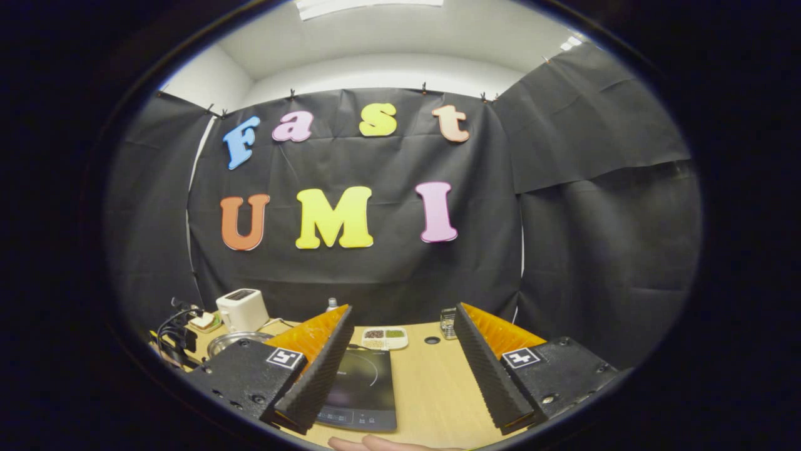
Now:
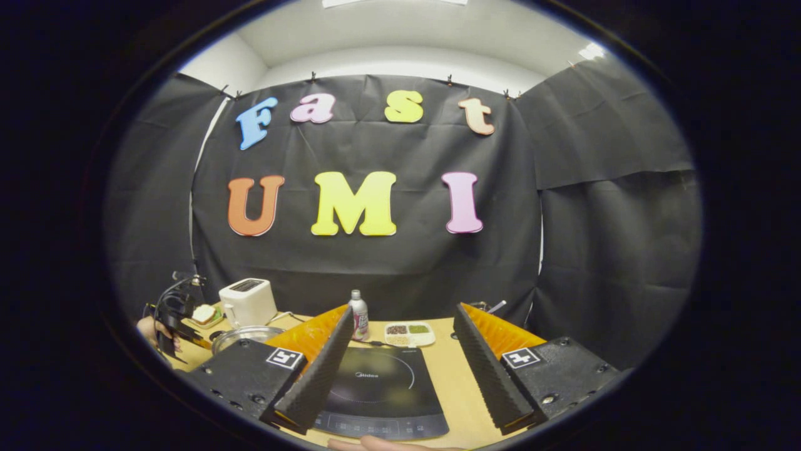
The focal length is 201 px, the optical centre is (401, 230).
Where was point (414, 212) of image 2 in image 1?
[390, 223]
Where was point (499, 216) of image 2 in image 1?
[476, 223]
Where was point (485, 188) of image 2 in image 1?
[461, 196]
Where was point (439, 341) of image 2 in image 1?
[412, 344]
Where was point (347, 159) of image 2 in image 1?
[326, 176]
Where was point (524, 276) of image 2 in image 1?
[504, 281]
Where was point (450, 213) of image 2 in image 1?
[424, 223]
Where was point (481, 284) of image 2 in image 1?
[460, 289]
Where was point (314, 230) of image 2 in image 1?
[298, 244]
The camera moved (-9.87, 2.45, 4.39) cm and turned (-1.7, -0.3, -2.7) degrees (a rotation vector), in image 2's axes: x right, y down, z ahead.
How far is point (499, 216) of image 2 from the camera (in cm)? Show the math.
Same point in image 1: (476, 223)
Lens distortion: too large to triangulate
Estimated depth ≈ 84.7 cm
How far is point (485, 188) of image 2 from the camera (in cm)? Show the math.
Same point in image 1: (461, 196)
Lens distortion: too large to triangulate
Estimated depth ≈ 83.2 cm
